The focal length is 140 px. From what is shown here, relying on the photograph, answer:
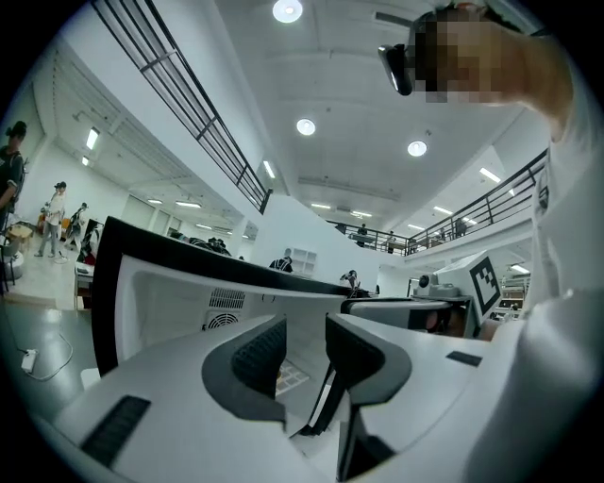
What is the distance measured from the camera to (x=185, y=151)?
5.244 feet

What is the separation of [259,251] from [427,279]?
4094 millimetres

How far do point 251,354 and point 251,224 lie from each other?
4277 mm

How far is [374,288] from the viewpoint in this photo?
12.806 ft

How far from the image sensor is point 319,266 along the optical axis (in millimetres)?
3951

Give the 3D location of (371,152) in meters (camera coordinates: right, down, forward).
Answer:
(1.915, -2.640, 3.456)

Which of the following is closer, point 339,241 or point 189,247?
point 189,247

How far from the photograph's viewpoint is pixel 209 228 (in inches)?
183.07

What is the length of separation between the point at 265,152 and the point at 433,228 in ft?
20.213

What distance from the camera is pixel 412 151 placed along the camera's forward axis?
2.785 m

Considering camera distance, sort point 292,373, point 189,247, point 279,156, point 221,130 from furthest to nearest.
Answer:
point 279,156 → point 221,130 → point 292,373 → point 189,247

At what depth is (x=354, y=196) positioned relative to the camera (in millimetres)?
5404

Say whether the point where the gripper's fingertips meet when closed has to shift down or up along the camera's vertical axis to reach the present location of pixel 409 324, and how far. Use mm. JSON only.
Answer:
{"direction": "down", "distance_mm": 24}

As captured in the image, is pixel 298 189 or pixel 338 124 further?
pixel 298 189

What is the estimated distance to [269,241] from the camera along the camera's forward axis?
4078mm

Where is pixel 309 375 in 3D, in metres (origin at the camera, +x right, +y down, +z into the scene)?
(0.012, 0.347, 0.294)

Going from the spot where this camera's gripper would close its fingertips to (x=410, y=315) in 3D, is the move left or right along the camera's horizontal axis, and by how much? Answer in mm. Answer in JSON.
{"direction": "right", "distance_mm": 94}

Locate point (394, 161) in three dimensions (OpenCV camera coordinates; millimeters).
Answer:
(2658, -2429, 3438)

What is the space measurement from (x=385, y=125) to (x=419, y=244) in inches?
164.32

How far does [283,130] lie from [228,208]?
8.794ft

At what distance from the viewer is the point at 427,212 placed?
181.59 inches

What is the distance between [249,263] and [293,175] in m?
5.795

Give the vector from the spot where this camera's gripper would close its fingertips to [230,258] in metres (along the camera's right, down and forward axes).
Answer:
(-0.078, -0.040, 0.016)

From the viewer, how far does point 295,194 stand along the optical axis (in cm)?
588.1

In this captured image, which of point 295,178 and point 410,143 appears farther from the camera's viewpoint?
point 295,178

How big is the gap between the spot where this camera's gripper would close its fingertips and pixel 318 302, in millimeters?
267

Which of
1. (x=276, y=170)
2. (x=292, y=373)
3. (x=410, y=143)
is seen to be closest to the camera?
(x=292, y=373)
